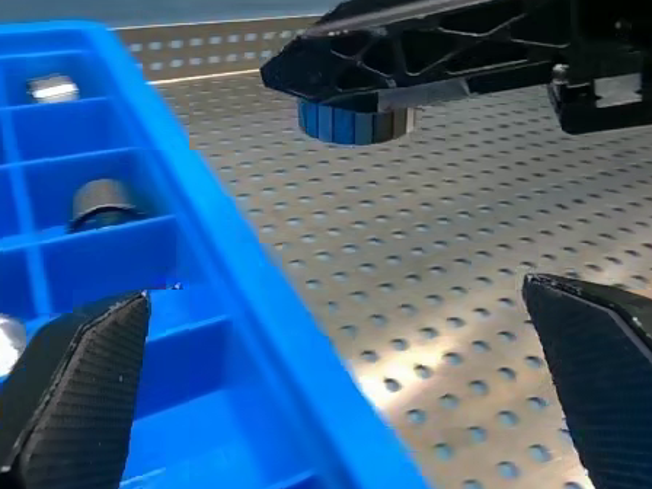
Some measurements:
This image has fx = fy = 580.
how far is it the roller at [357, 121] to point [518, 389]
In centimeters, please.

about 18.0 centimeters

What's the camera's distance to the roller at [357, 121]? In centimeters, please.

about 15.4 centimeters

How far does point [354, 344] lie from the point of view of this shot? In centimeters, please.

about 28.6 centimeters

Can you tell how far point [53, 386] is from the camera? In centimeters, please.

about 6.7 centimeters

